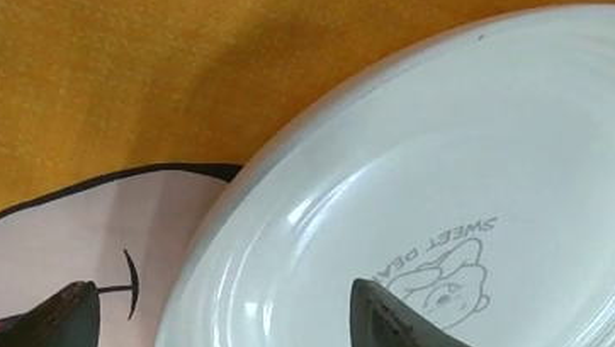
Ignoring sideways offset, the plate @ (481, 230) is ahead of the fingertips along the approach axis by 4.8 centimetres.
With the gripper as reference, the plate @ (481, 230) sits to the right.
